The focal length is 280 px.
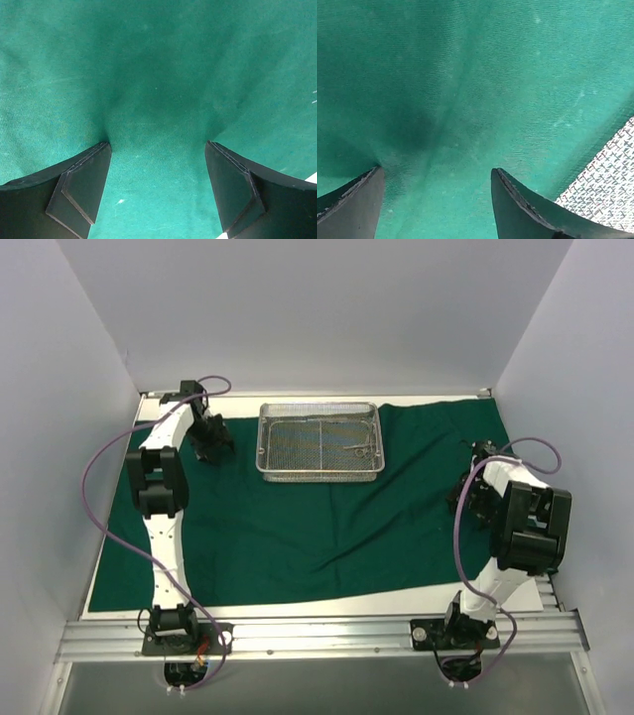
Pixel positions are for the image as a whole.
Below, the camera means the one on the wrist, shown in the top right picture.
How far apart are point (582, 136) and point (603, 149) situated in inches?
0.98

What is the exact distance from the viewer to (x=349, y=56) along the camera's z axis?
0.335ft

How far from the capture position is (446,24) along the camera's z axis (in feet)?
0.356

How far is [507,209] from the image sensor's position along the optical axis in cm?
11.0

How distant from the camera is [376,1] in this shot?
95 millimetres

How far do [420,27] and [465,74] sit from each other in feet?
0.094

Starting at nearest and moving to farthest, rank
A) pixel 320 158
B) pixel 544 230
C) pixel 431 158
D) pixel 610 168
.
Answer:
pixel 544 230
pixel 320 158
pixel 431 158
pixel 610 168

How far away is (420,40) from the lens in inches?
4.26

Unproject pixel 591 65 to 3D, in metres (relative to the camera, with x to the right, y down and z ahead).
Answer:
(0.057, -0.026, 0.148)

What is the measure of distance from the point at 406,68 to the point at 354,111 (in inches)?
1.14

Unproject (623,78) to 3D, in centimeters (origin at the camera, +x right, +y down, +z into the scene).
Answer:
(8.0, -2.2, 16.2)

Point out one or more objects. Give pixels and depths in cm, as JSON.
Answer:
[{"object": "drape", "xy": [434, 94], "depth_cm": 12.6}]

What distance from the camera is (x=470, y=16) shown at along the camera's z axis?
110 mm

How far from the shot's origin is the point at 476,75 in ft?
0.418

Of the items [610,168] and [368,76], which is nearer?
[368,76]

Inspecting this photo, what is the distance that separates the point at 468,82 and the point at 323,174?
0.276ft

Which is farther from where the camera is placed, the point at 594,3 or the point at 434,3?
the point at 594,3

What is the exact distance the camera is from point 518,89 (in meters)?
0.141
